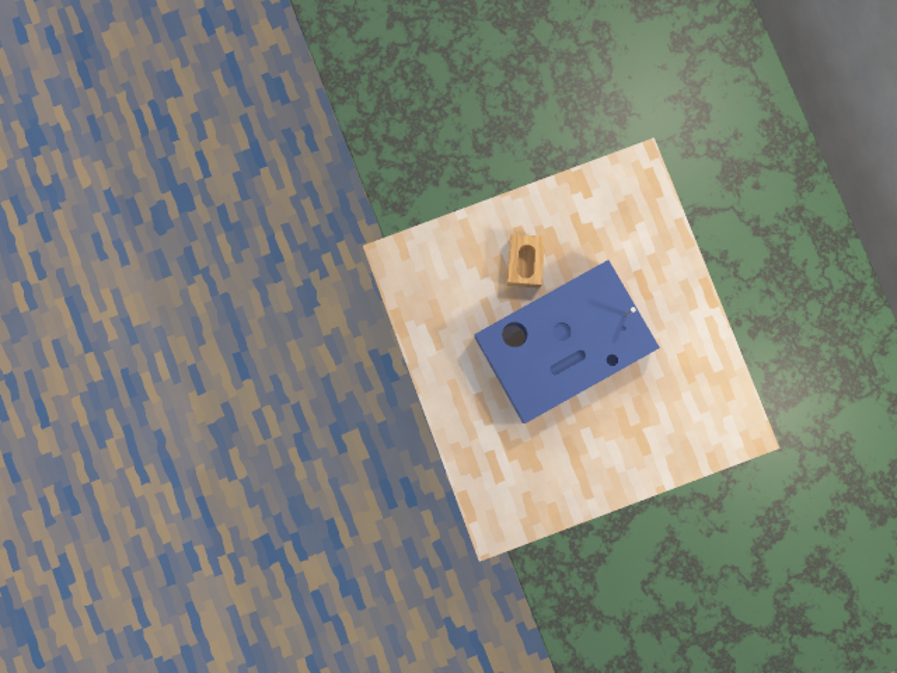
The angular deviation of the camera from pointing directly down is 5 degrees.
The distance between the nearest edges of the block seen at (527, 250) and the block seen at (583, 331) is 15 millimeters.
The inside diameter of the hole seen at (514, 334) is 33 millimeters.
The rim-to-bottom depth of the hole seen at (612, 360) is 15 millimeters.
